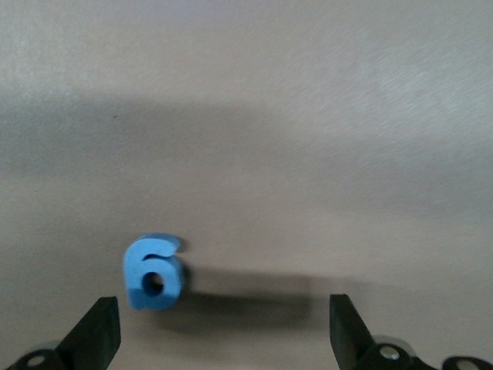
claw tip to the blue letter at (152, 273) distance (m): 0.035
